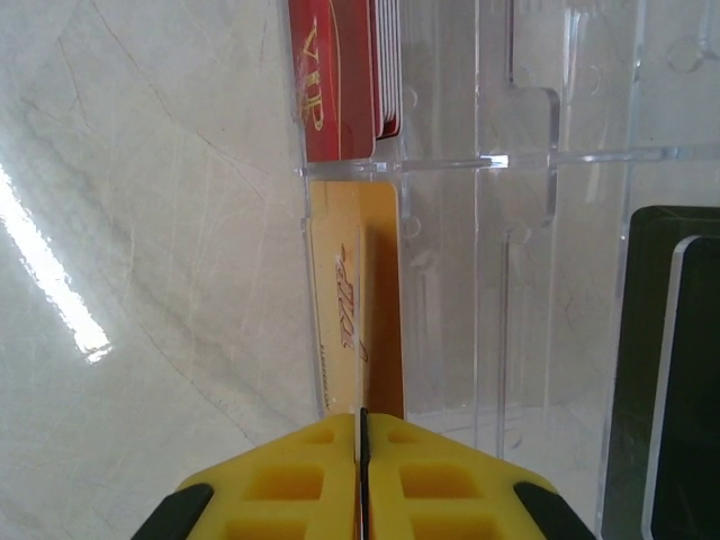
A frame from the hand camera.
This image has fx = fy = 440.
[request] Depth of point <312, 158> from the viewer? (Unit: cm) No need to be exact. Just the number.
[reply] 14
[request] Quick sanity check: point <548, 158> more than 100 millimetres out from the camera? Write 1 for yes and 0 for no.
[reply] 1
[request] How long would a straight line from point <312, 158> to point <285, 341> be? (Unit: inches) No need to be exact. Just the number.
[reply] 3
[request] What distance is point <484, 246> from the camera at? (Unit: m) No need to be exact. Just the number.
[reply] 0.16
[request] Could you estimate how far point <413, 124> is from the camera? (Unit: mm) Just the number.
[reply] 150
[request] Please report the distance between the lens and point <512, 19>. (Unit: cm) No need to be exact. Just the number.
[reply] 14
